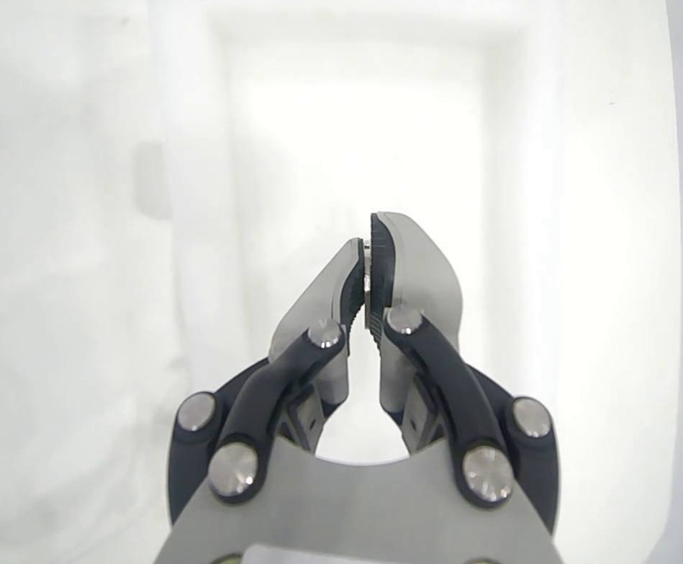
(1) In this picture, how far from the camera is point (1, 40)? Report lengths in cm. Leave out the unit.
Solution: 13.3
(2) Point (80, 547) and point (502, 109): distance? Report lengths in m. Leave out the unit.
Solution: 0.358
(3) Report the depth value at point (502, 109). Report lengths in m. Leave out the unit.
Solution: 0.225
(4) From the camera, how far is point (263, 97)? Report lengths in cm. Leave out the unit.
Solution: 17.5
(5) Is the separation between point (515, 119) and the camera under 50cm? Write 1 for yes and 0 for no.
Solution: 1
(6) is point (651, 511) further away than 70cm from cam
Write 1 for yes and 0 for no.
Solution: 0
